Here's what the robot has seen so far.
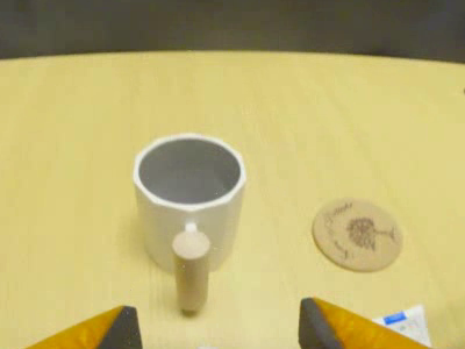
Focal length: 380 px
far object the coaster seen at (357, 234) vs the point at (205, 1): point at (205, 1)
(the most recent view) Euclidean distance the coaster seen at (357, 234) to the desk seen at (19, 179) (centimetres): 36.2
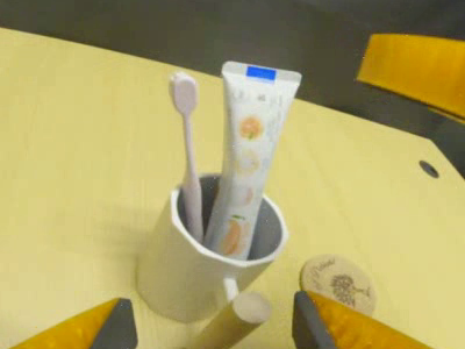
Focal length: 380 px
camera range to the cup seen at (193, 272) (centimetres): 22.6
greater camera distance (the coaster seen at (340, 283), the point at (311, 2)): point at (311, 2)
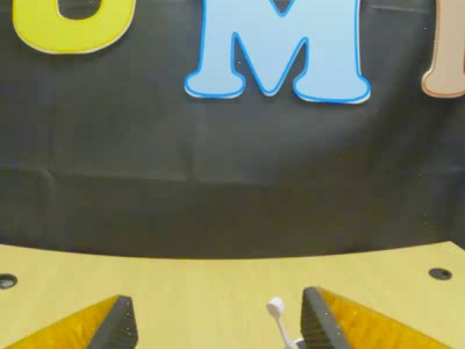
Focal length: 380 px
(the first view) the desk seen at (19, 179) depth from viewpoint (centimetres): 36.5
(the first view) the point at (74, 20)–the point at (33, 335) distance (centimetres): 58.0
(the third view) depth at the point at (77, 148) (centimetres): 68.0
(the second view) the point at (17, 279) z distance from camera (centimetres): 25.3
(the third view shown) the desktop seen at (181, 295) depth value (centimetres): 66.1
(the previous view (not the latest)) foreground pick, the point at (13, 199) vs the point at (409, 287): point at (13, 199)
